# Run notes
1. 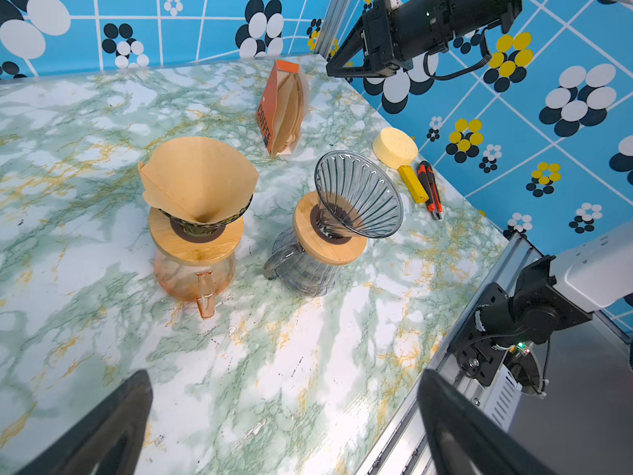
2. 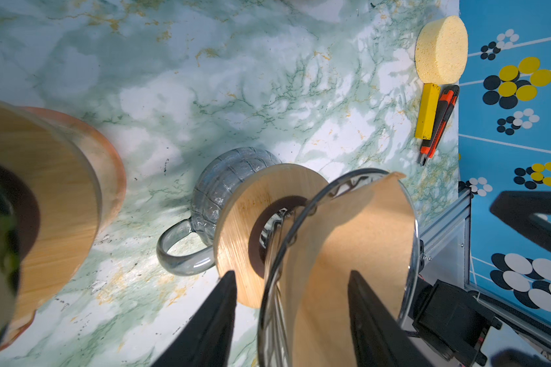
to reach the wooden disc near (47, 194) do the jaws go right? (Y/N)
N
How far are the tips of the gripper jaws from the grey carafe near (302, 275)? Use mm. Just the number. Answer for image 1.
275
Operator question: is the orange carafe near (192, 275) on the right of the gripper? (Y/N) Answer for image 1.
N
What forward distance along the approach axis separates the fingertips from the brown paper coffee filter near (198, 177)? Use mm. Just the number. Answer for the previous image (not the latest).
218
